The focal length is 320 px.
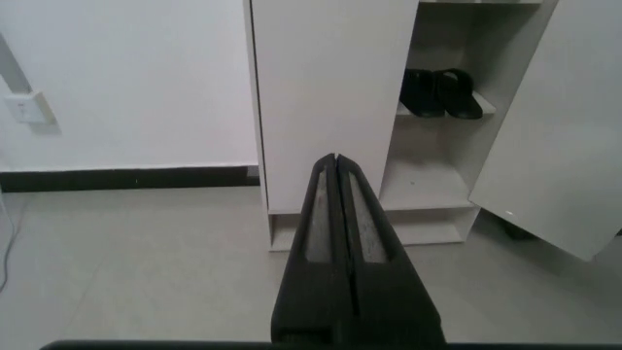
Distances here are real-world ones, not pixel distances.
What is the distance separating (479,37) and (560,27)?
22.9 cm

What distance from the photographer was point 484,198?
0.709m

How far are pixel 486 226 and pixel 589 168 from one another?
366 millimetres

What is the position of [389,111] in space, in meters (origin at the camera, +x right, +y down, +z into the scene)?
(0.140, -0.119, 0.561)

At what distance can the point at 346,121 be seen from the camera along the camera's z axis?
564 mm

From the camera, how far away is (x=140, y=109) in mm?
800

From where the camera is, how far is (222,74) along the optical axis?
2.503ft

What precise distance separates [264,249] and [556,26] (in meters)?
0.719

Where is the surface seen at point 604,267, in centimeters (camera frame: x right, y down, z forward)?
(75.2, 22.7, 80.9)

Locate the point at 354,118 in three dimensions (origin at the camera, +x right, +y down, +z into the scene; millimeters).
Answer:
(79, -107, 563)

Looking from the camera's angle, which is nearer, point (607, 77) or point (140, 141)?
point (607, 77)

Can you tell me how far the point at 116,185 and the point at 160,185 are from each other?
0.412ft

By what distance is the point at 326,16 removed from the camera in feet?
1.482

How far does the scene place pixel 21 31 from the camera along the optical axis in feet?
2.222

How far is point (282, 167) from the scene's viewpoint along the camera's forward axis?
2.005 feet

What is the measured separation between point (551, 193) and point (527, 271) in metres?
0.275

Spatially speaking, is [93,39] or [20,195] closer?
[93,39]

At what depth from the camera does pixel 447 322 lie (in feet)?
2.217

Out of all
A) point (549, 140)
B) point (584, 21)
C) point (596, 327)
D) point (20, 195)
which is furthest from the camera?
point (20, 195)

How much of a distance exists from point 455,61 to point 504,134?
0.272 metres

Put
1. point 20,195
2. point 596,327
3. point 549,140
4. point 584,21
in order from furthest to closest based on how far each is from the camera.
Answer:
point 20,195
point 596,327
point 549,140
point 584,21

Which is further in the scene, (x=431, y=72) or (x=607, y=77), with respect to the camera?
(x=431, y=72)

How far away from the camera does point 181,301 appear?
714 millimetres
